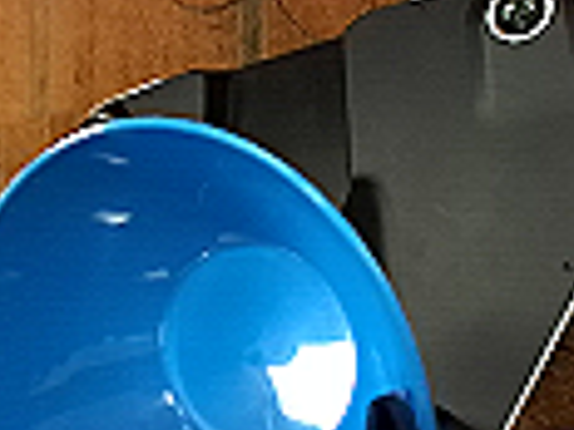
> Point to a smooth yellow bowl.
I can't find the smooth yellow bowl in this picture.
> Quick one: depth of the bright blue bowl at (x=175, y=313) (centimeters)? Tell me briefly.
The bright blue bowl at (x=175, y=313) lies at roughly 19.2 centimetres from the camera.
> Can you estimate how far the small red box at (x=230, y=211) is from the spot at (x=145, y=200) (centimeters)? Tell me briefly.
I don't see any small red box in this image.
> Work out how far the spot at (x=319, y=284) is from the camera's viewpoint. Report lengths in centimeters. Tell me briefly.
In this image, the depth of the spot at (x=319, y=284) is roughly 16.2 centimetres.
